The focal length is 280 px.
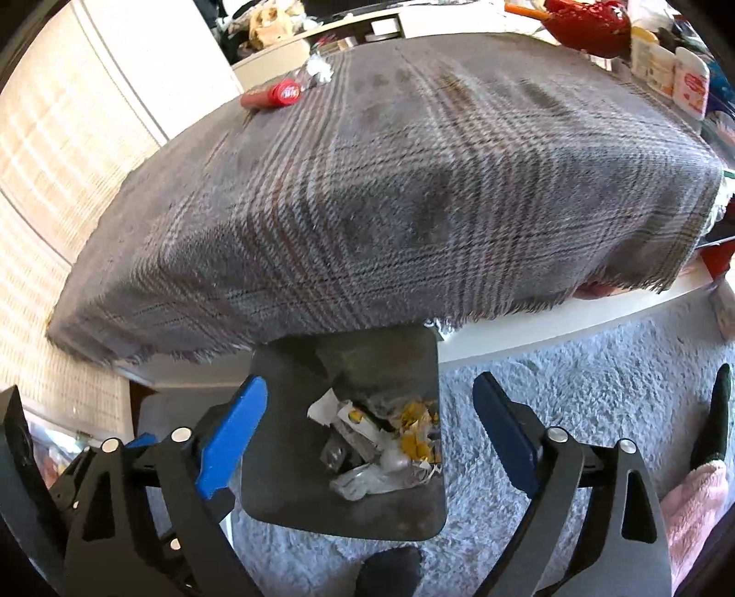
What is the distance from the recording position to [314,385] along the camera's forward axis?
38.3cm

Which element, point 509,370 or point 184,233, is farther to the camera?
point 509,370

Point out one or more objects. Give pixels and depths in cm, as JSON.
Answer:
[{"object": "crumpled white wrapper", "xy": [319, 68], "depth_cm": 23.9}]

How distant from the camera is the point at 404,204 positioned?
13.6 cm

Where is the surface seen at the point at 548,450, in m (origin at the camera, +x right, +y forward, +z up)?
(0.052, 0.060, -0.042)

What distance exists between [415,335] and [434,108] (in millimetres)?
187

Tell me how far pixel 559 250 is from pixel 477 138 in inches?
4.15

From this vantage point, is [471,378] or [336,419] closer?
[336,419]

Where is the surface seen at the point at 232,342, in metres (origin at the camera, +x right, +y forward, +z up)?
(-0.139, 0.268, -0.042)

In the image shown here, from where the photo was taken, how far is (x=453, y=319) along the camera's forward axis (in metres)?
0.248

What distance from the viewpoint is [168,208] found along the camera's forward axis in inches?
7.99

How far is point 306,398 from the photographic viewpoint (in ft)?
1.215

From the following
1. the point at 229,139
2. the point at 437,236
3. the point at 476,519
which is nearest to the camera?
the point at 437,236

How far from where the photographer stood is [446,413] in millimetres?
411

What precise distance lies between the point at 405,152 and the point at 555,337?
0.414 meters

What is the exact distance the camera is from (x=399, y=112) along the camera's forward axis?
15.9 cm

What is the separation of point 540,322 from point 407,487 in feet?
1.043

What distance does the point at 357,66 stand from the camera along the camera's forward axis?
28.0 centimetres
